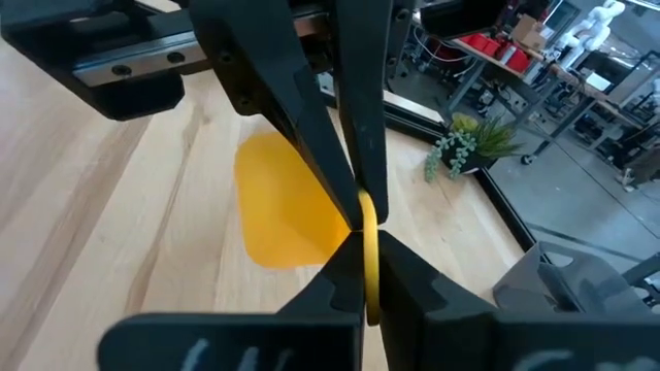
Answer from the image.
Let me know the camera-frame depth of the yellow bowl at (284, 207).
0.142 m.
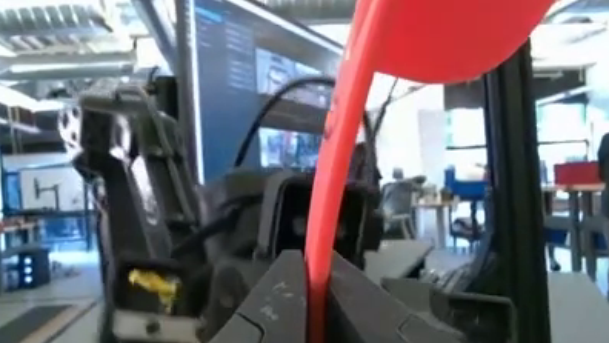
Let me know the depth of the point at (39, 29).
4.126 m.
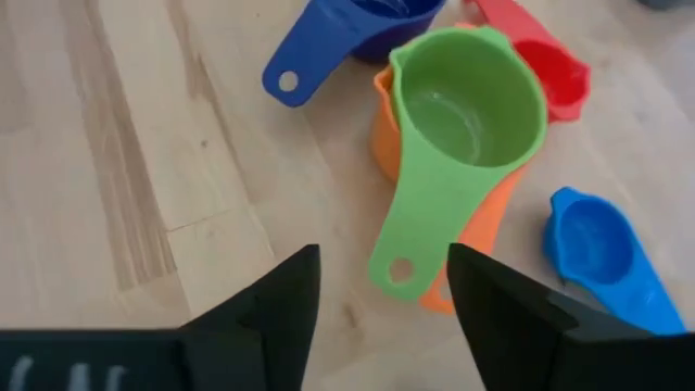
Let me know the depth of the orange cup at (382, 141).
0.182 m.
